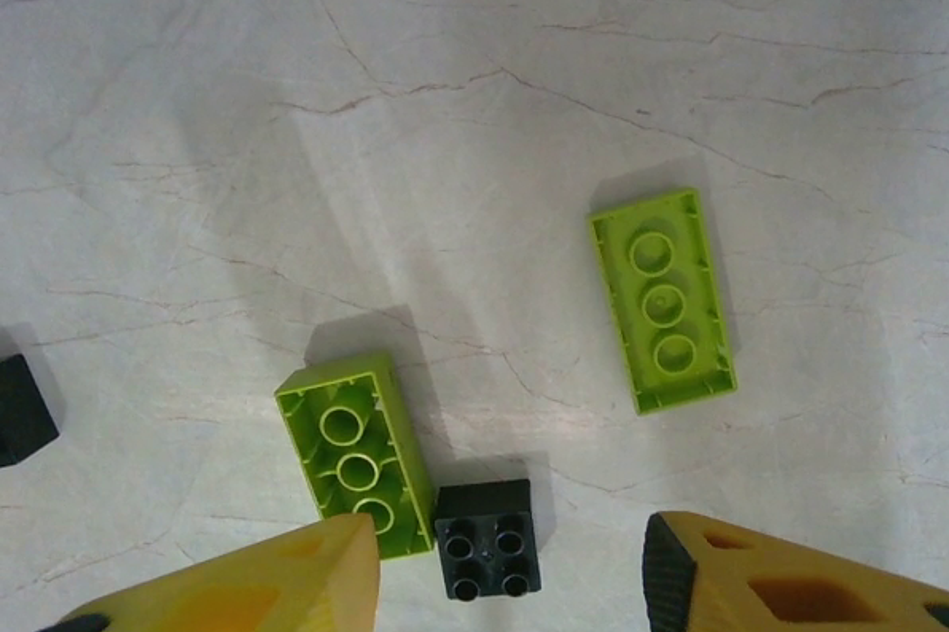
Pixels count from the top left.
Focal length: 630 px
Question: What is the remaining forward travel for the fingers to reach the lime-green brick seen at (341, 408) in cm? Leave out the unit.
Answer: 8.7

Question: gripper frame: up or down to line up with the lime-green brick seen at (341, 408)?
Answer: down

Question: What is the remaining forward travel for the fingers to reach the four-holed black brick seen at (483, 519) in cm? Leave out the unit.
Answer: 8.1

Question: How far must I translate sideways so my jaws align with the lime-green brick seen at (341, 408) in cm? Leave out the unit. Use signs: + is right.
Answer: -5.0

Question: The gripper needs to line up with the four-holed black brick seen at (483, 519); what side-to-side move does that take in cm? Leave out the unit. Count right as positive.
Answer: -0.8

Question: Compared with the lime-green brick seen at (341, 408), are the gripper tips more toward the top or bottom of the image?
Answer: bottom

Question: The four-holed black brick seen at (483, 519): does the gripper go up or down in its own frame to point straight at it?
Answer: down

